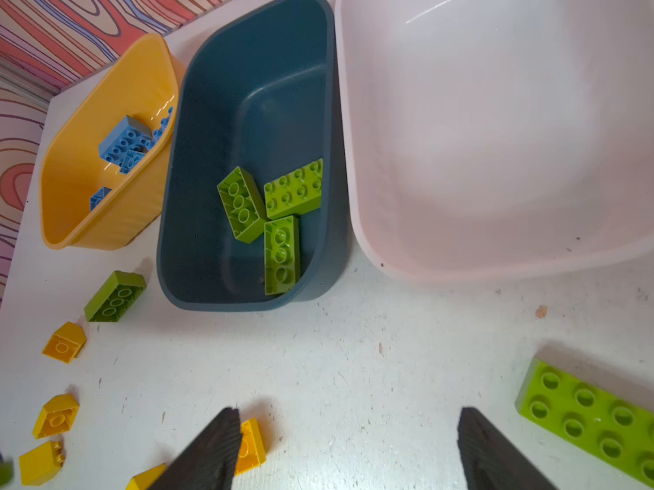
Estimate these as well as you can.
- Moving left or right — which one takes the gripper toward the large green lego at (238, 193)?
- left
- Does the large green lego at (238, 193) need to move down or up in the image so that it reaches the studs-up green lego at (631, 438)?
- down
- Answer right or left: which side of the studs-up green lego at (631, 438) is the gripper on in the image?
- left
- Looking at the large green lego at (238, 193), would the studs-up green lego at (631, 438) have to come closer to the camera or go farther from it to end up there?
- farther
